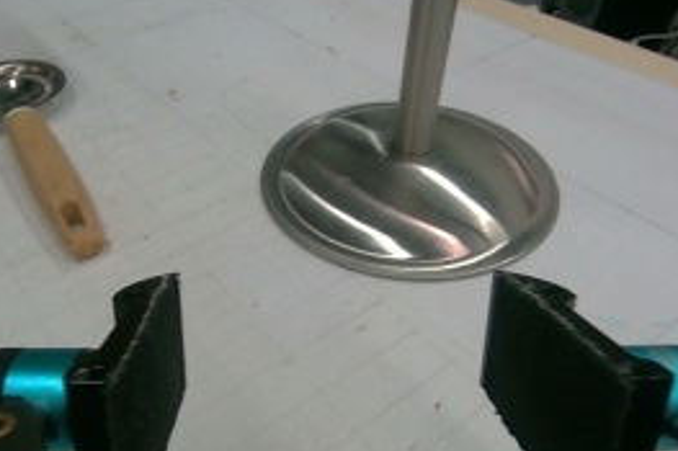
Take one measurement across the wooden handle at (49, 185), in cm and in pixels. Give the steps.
Physical size ≈ 2.3 cm
Opposite edges: (34, 194), (76, 170)
Apparent size = √((76 - 34)² + (194 - 170)²) = 48 px
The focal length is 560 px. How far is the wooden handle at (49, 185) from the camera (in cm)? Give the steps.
Distance = focal length × physical size / apparent size = 560 × 2.3 / 48 = 26.8 cm
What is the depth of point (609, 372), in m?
0.071
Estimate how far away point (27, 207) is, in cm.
28.4
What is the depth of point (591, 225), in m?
0.258
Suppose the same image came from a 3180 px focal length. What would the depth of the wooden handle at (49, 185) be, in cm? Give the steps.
Distance = focal length × physical size / apparent size = 3180 × 2.3 / 48 = 152.4 cm
